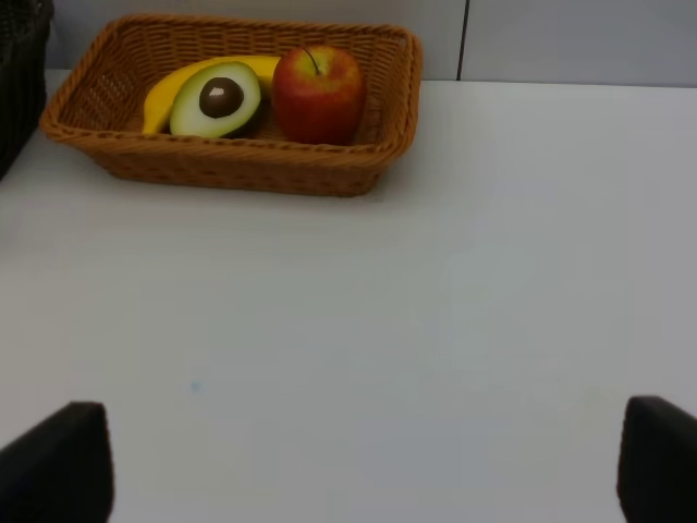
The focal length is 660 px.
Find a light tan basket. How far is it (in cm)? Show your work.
Location: (234, 163)
Edge pixels: (52, 96), (417, 113)
Span in the image = √((417 − 52)² + (113 − 96)²) = 365 px
Physical span ≈ 30.0 cm
Depth = focal length × physical span ÷ span in the image = 660 × 30.0 ÷ 365 = 54.2 cm
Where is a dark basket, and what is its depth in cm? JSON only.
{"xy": [16, 65], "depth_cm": 54.1}
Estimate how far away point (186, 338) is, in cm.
47.0
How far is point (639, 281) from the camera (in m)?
0.519
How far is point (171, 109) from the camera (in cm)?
59.7
